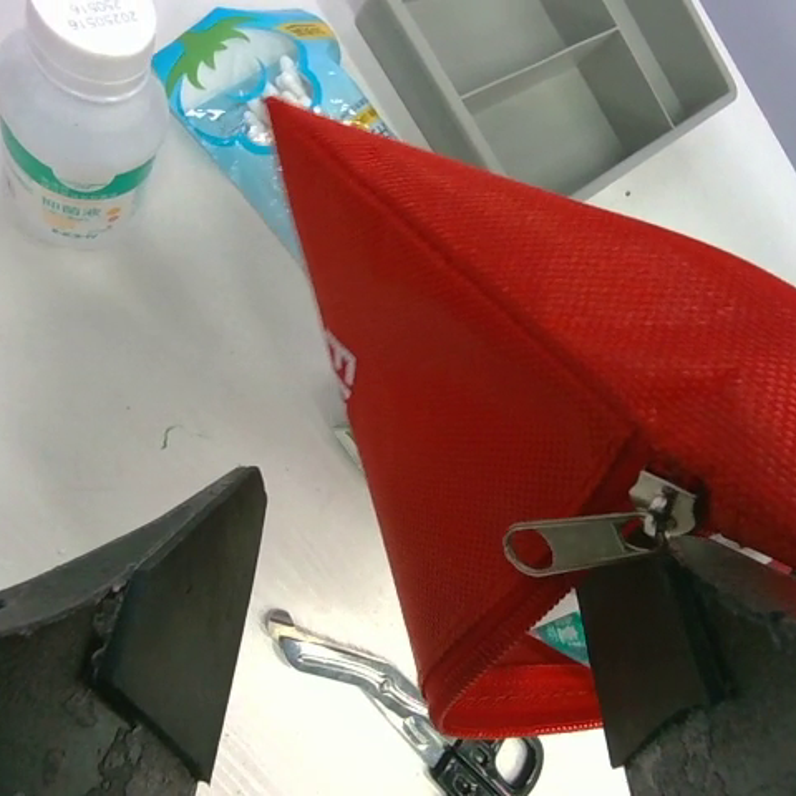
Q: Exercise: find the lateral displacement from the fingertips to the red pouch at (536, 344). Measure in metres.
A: Right: 0.020 metres
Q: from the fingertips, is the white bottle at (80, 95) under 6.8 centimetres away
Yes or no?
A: No
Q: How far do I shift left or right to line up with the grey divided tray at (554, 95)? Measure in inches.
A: Right: 3.3 inches
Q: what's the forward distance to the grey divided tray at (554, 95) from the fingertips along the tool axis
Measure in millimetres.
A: Approximately 299 millimetres
